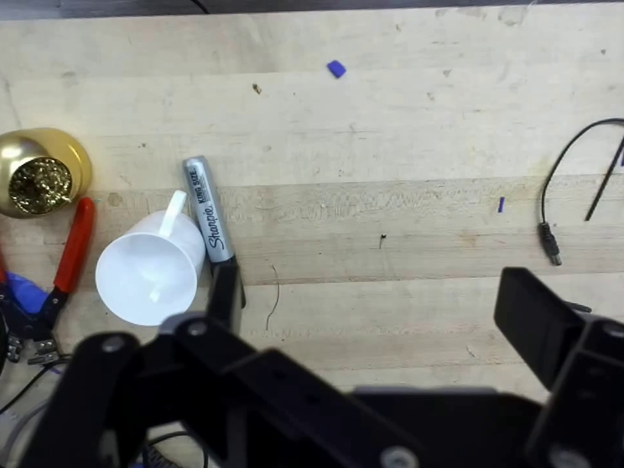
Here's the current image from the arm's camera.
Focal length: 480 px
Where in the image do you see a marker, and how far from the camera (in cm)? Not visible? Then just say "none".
<208, 211>, 38.9cm
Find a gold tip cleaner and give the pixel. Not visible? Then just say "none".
<34, 171>
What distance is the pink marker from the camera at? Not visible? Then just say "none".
none
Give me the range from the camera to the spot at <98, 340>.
10.3cm
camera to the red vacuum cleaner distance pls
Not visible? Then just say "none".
none
